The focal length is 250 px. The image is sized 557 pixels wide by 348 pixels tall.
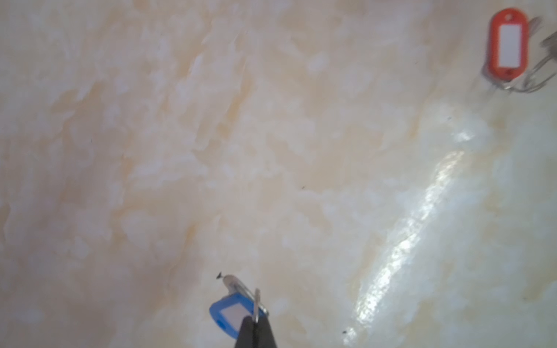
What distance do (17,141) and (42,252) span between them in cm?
8.9

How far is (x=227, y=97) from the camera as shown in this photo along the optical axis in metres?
0.193

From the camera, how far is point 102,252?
18.1 cm

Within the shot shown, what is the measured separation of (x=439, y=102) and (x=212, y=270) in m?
0.205

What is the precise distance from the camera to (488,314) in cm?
18.7

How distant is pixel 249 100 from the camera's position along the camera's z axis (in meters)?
0.193

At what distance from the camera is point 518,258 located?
19.0cm

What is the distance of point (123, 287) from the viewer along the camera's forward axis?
0.179 meters

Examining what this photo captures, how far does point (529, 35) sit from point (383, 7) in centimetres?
10.3

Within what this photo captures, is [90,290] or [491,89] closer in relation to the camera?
[90,290]

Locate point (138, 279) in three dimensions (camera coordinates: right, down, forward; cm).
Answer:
(-11.0, 7.8, 18.0)

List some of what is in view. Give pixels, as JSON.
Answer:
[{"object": "blue key", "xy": [229, 314]}]

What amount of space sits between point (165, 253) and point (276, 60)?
16.5 centimetres

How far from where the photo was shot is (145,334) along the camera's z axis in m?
0.177

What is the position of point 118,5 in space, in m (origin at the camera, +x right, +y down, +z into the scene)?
(-0.132, -0.129, 0.197)

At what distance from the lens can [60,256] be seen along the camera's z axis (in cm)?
17.9
